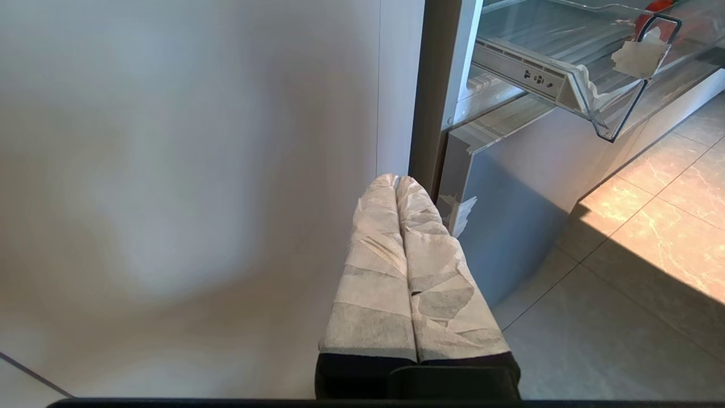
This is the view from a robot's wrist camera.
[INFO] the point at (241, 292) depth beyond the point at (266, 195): 0.08 meters
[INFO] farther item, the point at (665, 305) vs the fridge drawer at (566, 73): the point at (665, 305)
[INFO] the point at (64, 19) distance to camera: 0.23 meters
